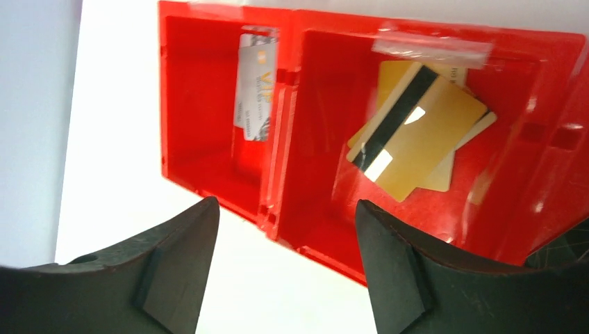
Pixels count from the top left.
Which way in the image, up or down, should the robot move the tray at <194, 139> to put it at the silver card at <253, 87>?
Answer: up
Can you confirm whether the silver card at <253, 87> is to the right of the gripper? True or false?
Answer: false
If we drive the gripper forward 6 centimetres, do the fingertips go past the point where they'd be even with the tray at <194, 139>? True or false?
Answer: false
Quick one: is the tray at <194, 139> right or left of the gripper in the frame?
Answer: left
